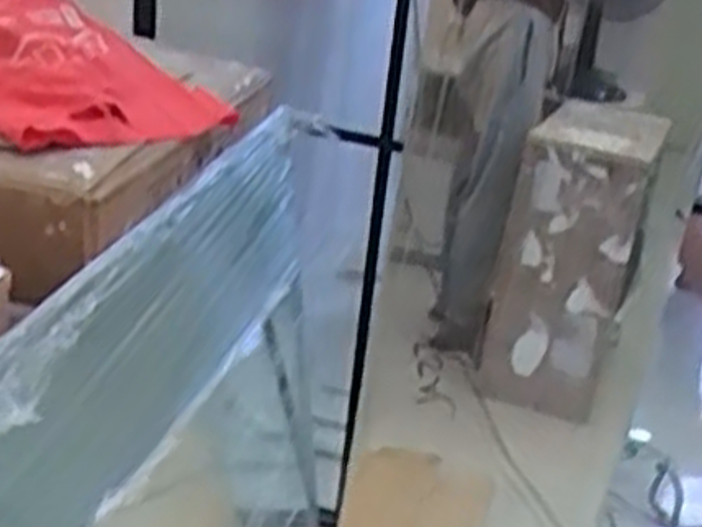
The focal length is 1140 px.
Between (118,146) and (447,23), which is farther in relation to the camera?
(447,23)

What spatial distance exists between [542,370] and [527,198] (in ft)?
1.329

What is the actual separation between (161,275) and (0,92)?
0.896ft

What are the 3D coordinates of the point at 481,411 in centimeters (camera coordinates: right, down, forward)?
(30.1, 34.0, 258.9)

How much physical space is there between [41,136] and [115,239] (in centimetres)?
13.3

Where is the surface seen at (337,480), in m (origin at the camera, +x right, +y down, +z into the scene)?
(-0.024, 0.405, 2.115)

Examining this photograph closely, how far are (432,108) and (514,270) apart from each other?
58.4cm

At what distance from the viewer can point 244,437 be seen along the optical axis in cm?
204.2

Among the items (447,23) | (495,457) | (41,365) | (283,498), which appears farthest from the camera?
(447,23)

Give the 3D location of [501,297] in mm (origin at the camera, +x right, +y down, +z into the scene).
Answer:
(348, 77, 2613)

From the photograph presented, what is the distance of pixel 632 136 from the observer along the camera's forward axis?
2.569 m

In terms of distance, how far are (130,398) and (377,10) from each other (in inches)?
55.31

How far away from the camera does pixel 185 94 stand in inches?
56.00

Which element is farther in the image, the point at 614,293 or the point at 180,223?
the point at 614,293

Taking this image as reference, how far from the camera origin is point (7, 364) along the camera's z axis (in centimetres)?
106.1

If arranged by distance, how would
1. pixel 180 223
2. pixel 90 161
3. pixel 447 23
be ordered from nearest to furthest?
pixel 90 161 → pixel 180 223 → pixel 447 23

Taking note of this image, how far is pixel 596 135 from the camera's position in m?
2.691

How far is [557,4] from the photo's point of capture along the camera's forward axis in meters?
2.763

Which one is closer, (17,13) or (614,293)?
(17,13)

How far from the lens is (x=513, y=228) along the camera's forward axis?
254.4cm

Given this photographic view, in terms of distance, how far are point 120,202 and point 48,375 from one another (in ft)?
0.745

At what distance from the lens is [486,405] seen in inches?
102.62

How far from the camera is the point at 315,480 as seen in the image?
2042mm
